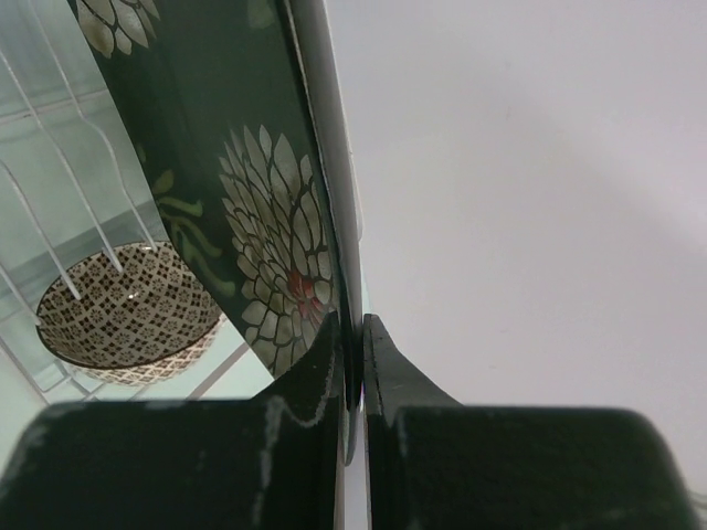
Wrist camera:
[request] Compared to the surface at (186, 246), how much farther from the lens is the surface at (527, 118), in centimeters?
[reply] roughly 17.5 centimeters
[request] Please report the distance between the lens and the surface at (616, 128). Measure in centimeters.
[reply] roughly 39.9 centimeters
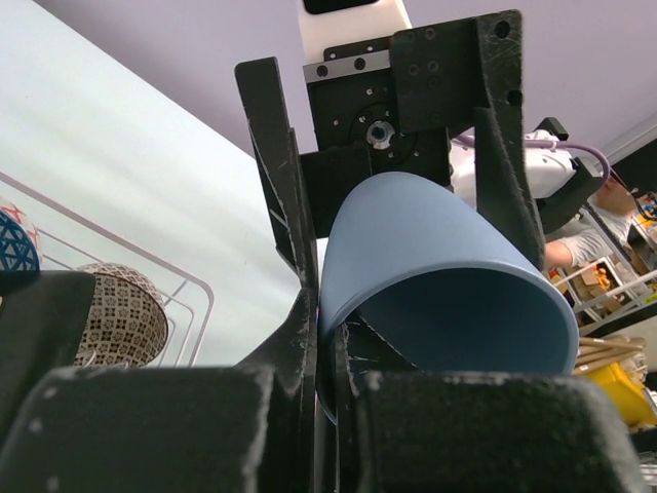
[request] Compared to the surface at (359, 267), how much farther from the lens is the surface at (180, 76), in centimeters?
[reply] roughly 63.6 centimeters
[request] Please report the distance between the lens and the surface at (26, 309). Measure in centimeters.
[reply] roughly 28.3 centimeters
